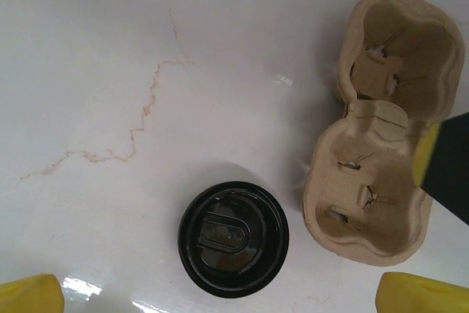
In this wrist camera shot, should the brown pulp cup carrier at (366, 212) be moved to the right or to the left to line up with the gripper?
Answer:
Left.
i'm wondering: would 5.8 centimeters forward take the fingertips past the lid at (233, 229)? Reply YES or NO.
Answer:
NO.
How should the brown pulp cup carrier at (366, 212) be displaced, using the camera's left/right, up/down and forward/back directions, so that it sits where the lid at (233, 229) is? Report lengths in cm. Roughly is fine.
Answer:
Left 12 centimeters / down 1 centimeter / back 2 centimeters.
